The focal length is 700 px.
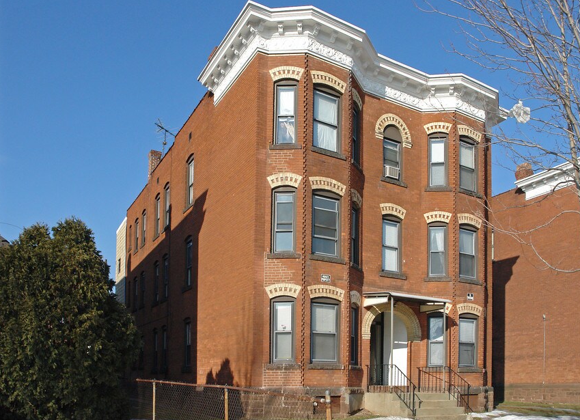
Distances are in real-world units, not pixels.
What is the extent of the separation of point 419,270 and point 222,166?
7.55 meters

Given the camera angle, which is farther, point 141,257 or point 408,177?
point 141,257

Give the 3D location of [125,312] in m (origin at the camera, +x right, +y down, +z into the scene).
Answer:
(-3.65, 2.27, 15.68)

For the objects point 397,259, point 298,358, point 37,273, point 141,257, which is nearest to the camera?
point 37,273

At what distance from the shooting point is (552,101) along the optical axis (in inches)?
448

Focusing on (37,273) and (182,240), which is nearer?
(37,273)

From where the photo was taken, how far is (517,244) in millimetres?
32874

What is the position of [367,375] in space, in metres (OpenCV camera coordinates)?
(2.40, 5.08, 21.58)

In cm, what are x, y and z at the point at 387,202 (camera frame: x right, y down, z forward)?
(325, -25, 2332)

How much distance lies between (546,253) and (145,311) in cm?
1865

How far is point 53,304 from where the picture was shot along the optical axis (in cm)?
1429

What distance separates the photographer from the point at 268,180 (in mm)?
20482

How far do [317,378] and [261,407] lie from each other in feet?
5.80

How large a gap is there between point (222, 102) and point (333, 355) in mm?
9467

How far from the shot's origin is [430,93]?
24.7 metres

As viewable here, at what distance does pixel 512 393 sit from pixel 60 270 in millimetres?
23135

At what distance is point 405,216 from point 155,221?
555 inches

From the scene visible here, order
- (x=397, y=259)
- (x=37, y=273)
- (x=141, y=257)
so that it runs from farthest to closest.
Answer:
(x=141, y=257) → (x=397, y=259) → (x=37, y=273)

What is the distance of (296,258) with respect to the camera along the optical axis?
789 inches

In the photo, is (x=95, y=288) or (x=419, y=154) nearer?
(x=95, y=288)

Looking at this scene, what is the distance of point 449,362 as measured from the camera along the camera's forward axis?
2312 cm

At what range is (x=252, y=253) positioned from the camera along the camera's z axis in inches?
790

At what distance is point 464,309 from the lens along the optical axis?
23.8 m
